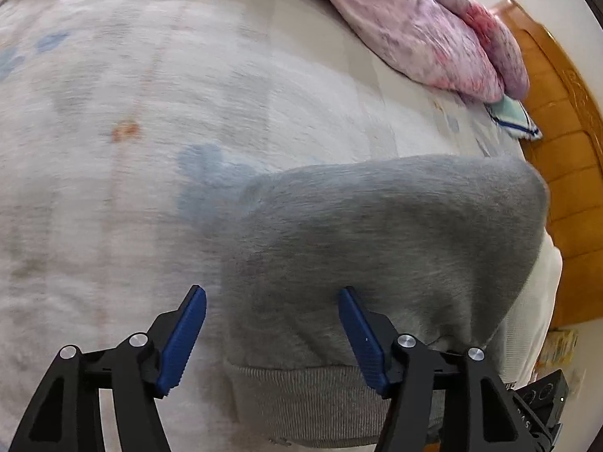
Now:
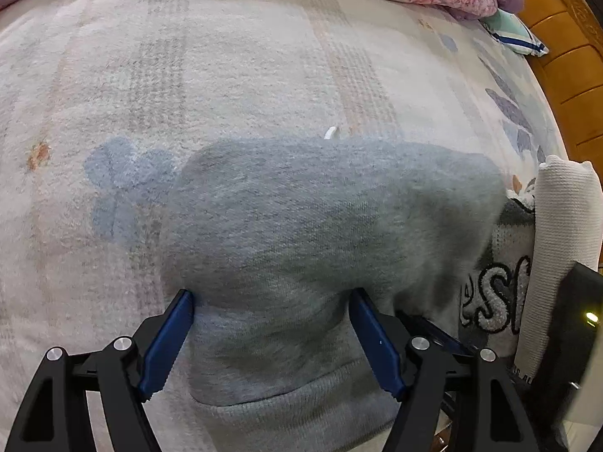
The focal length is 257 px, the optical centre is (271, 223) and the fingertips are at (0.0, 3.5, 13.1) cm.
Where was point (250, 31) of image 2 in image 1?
[314, 90]
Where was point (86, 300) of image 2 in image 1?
[151, 271]
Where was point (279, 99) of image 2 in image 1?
[331, 152]
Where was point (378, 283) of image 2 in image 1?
[385, 289]
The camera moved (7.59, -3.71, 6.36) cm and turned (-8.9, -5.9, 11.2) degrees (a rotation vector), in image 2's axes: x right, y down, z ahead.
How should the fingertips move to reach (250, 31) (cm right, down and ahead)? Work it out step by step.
In image 1: (314, 90)
Lens distortion: too large to triangulate
Depth: about 22.7 cm
Right of the camera: about -2.4 cm
Down from the camera: about -21.5 cm
Offset = (right, down, depth) - fingertips = (-2.4, -21.5, 22.7) - (0.0, 3.5, 13.1) = (-2.4, -25.0, 9.6) cm
Would the fingertips close on that exact spot? no
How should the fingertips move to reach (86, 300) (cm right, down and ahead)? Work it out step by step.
In image 1: (151, 271)
Lens distortion: too large to triangulate
Depth: about 16.1 cm
Right of the camera: about -15.0 cm
Down from the camera: about 6.2 cm
Offset = (right, down, depth) - fingertips = (-15.0, 6.2, 16.1) - (0.0, 3.5, 13.1) = (-15.0, 2.7, 3.0) cm
Would the fingertips close on that exact spot? no
